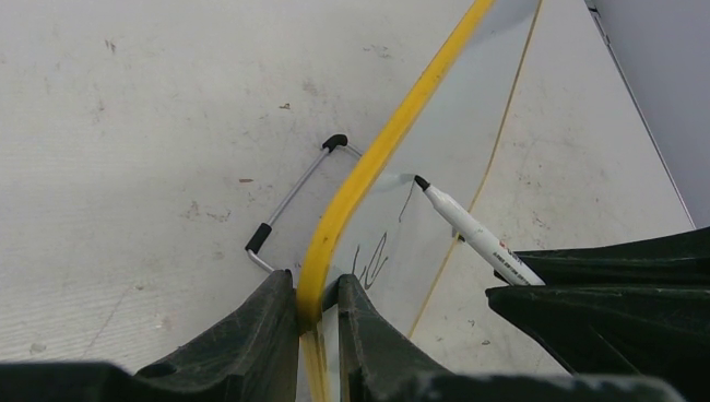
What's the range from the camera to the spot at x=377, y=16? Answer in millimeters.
It's 574 millimeters away.

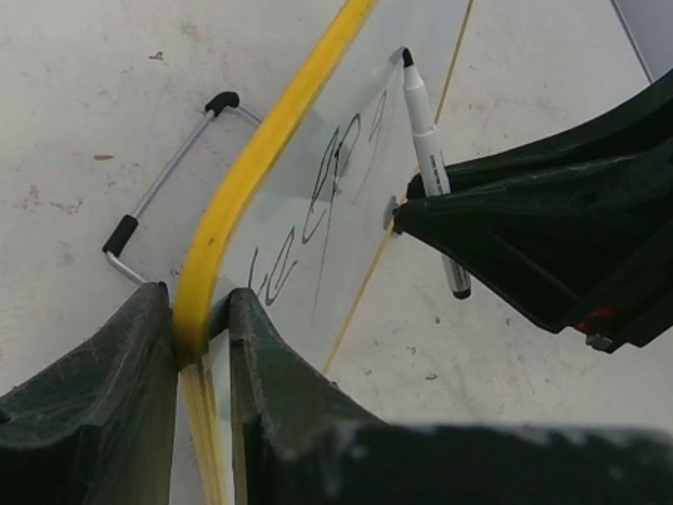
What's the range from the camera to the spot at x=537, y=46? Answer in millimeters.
It's 722 millimeters away.

